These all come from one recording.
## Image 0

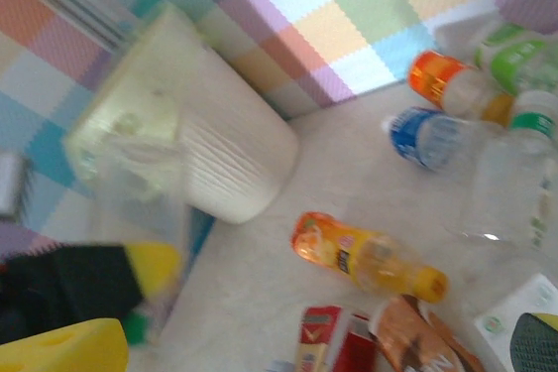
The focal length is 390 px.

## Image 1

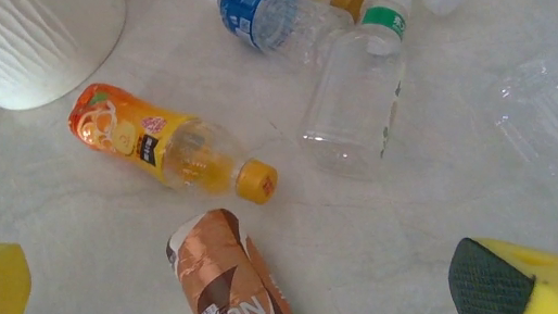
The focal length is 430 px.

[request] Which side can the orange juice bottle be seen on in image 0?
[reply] Right
